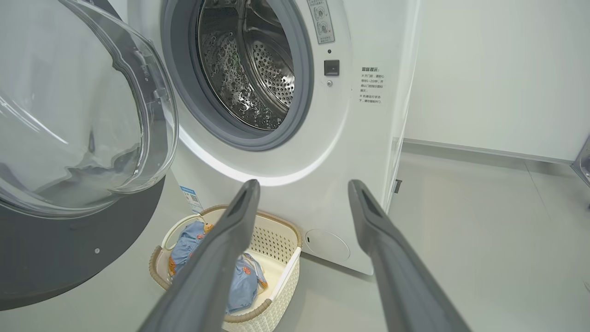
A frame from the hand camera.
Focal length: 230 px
1. checking depth order, the spot at pixel (420, 103) or the spot at pixel (155, 175) nearer the camera? Use a full sentence.
For the spot at pixel (420, 103) versus the spot at pixel (155, 175), closer to the camera is the spot at pixel (155, 175).
2. How far does the spot at pixel (462, 267) lie from the point of view of this shot? Tell me briefly.
The scene depth at the spot at pixel (462, 267) is 533mm.
3. Which object lies further away from the lens, the spot at pixel (454, 106) or the spot at pixel (259, 291)? Use a full sentence.
Measured from the camera, the farther of the spot at pixel (454, 106) and the spot at pixel (259, 291) is the spot at pixel (454, 106).
4. Estimate the camera's range to the spot at pixel (374, 125). Use a full sentence.
From the lens, the spot at pixel (374, 125) is about 320mm away.
5. Tell me the distance from the viewpoint to the spot at pixel (457, 210). Use a full sentence.
Measured from the camera, the spot at pixel (457, 210) is 689mm away.
6. Give an estimate of the distance between the spot at pixel (259, 291) and the spot at pixel (420, 103). Use a full sentence.
The distance from the spot at pixel (259, 291) to the spot at pixel (420, 103) is 823mm.
7. How far do you reckon the spot at pixel (457, 210) is from the spot at pixel (454, 106)? Use a full sentence.
Measured point to point, the spot at pixel (457, 210) and the spot at pixel (454, 106) are 367mm apart.
8. what's the real distance the spot at pixel (155, 175) to the spot at pixel (374, 125)
Use a full sentence.
The 3D distance between the spot at pixel (155, 175) and the spot at pixel (374, 125) comes to 330mm.
